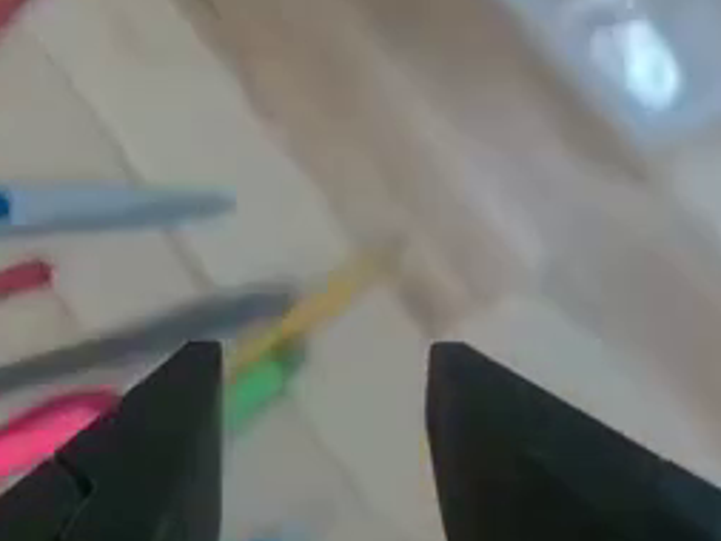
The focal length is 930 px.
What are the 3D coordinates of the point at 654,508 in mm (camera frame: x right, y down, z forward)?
(21, 17, 71)

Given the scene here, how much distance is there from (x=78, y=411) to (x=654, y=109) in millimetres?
197

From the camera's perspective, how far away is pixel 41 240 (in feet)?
0.989

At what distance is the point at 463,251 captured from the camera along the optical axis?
28.7 centimetres

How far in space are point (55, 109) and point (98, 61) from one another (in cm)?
2.2

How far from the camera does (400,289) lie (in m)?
0.287

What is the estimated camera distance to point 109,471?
71 mm

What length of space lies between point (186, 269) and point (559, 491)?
232 mm

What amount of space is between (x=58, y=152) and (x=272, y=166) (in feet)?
0.245

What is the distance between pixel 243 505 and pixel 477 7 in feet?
0.560

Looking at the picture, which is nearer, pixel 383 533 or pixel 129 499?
pixel 129 499

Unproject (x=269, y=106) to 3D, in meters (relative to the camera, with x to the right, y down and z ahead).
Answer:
(-0.030, -0.053, 0.299)

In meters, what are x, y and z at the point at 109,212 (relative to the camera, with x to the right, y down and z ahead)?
(-0.083, -0.019, 0.298)

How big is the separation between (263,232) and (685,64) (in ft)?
0.444

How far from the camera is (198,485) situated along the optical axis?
8.3 cm

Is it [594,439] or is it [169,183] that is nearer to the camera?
[594,439]

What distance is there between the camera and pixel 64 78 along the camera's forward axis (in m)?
0.308

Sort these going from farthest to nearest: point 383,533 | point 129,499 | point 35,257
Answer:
point 35,257 > point 383,533 > point 129,499

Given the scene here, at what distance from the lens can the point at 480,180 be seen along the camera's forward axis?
0.289m

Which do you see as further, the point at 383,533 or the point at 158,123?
the point at 158,123

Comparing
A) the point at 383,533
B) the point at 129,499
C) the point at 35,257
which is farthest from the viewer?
the point at 35,257

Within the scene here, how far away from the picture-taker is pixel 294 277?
291 millimetres

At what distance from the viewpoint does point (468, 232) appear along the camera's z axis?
28.7 cm
